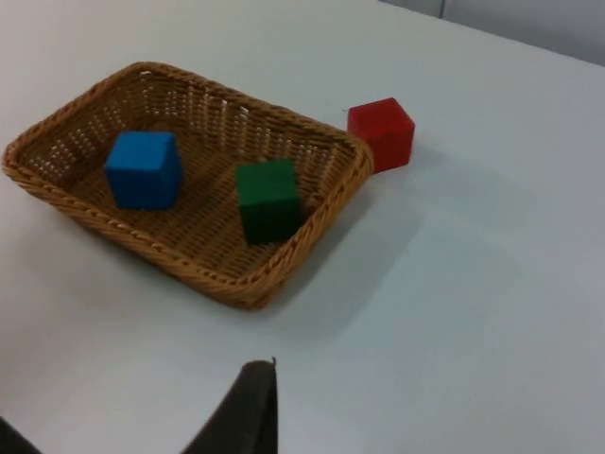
Question: Seen from the reverse side of a transparent slide of this photo, which side of the green cube at (267, 193) is the blue cube at (144, 170) on: right or left?
Answer: right

Question: If the basket at (225, 128) and the green cube at (267, 193) were each packed in a box cut exactly to size, which box would the green cube at (267, 193) go into, the bigger box or the smaller box?
Answer: the smaller box

Question: Would the test x < width / 2 evaluate to true for the blue cube at (144, 170)?
Answer: yes

Question: With a close-up lens at one fixed working distance, which of the green cube at (267, 193) or the basket at (225, 128) would take less scanning to image completely?
Answer: the green cube

Question: Reading this photo right to left, which comes first, the green cube at (267, 193) or the red cube at (381, 123)?
Answer: the red cube

Question: If each object's y is its pixel distance from the top edge of the image, which is nearer zero, the green cube at (267, 193) or the red cube at (381, 123)?
Answer: the red cube

